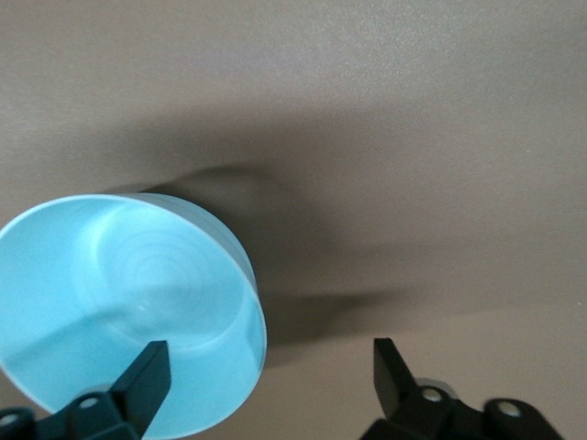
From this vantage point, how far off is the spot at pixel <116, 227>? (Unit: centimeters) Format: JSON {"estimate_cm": 18.4}
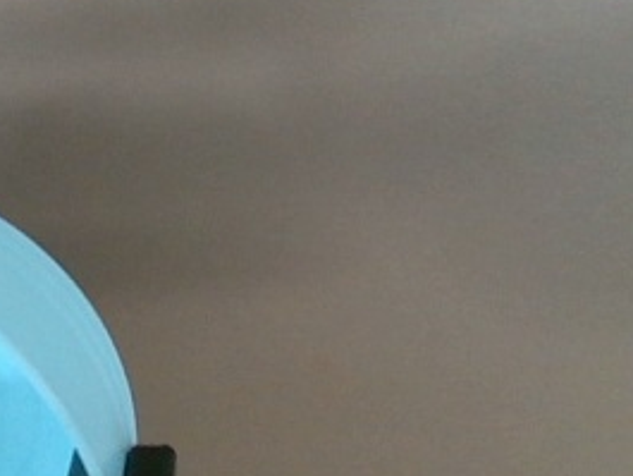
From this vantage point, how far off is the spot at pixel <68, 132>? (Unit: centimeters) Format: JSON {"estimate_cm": 37.6}
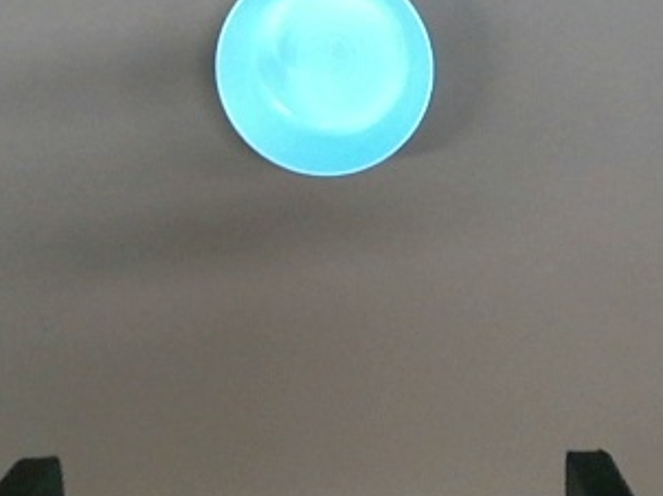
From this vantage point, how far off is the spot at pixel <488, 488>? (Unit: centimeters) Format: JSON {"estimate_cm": 61.3}
